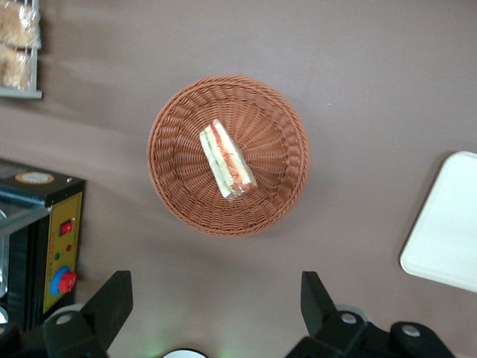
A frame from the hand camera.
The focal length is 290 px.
1. Do you know how wide the basket is?
[A] 0.457 meters [B] 0.289 meters
[B]
2. Looking at this photo, what's the depth of the basket?
[A] 0.179 meters [B] 0.310 meters [C] 0.931 meters [D] 0.537 meters
[D]
